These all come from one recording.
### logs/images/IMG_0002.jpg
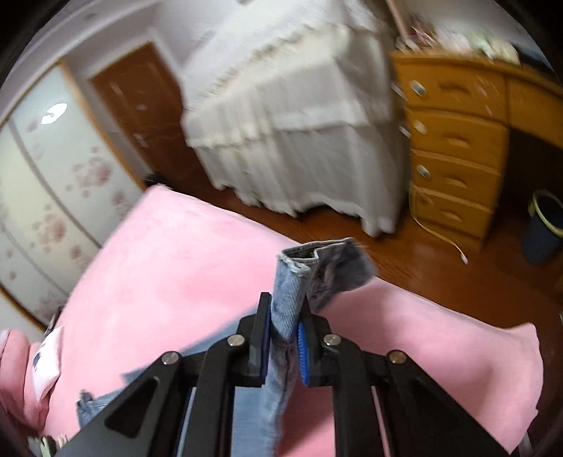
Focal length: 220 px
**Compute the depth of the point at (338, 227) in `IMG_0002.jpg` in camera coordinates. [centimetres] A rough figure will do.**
about 102 centimeters

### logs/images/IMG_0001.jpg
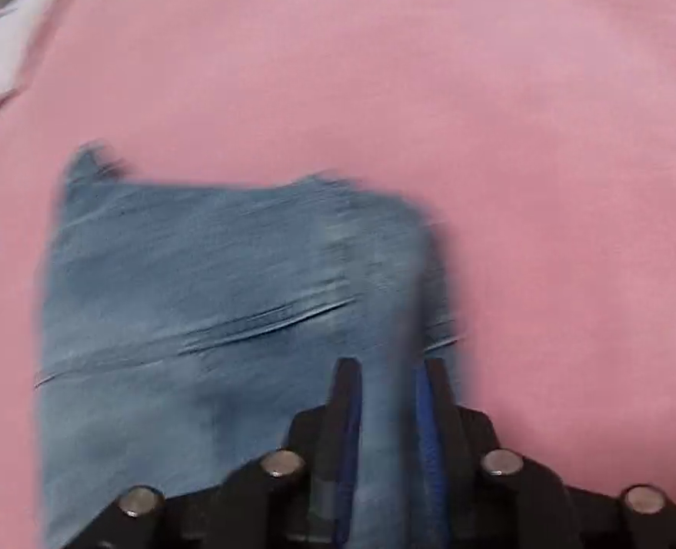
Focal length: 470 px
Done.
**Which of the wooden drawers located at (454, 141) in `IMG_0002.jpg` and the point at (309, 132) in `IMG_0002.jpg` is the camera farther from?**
the point at (309, 132) in `IMG_0002.jpg`

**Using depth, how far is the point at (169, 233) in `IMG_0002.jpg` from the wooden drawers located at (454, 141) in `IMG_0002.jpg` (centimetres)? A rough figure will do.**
about 89 centimeters

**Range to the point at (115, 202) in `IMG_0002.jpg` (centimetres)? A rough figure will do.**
about 149 centimeters

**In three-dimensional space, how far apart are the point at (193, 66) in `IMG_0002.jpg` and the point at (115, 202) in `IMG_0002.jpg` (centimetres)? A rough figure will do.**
about 132 centimeters

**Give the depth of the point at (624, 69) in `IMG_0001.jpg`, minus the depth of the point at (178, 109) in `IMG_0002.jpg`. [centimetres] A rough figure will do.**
-184 centimeters

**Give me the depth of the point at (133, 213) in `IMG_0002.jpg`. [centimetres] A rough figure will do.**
about 103 centimeters

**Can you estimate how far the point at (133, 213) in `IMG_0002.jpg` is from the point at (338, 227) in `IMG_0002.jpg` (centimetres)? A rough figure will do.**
about 114 centimeters

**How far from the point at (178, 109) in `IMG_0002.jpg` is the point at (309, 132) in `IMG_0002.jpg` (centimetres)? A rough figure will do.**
about 225 centimeters

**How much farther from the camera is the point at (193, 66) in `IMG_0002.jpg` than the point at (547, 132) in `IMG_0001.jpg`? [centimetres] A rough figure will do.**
83 centimeters

